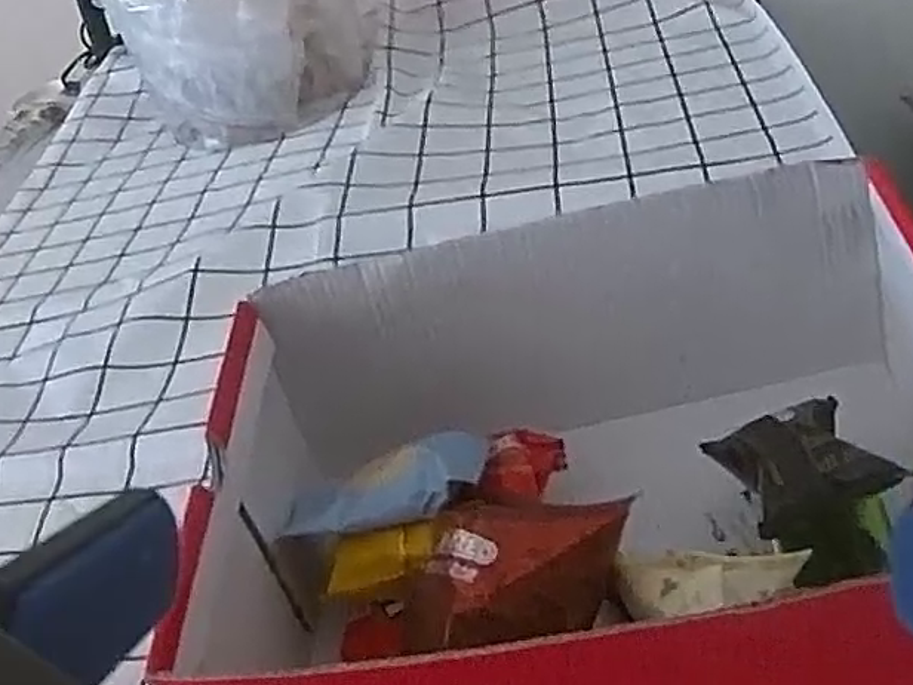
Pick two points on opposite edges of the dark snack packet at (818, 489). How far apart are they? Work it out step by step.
Actual span ≈ 4.7 cm
Edges: (762, 530), (871, 452)
Span in the image = √((871 − 762)² + (530 − 452)²) = 134 px
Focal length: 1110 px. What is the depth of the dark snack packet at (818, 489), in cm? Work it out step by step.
Distance = focal length × actual span / span in the image = 1110 × 4.7 / 134 = 38.9 cm
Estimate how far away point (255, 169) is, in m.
0.86
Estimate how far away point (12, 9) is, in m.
1.24
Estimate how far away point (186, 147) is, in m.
0.94
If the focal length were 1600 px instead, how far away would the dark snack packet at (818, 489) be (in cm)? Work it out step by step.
Distance = focal length × actual span / span in the image = 1600 × 4.7 / 134 = 56.1 cm
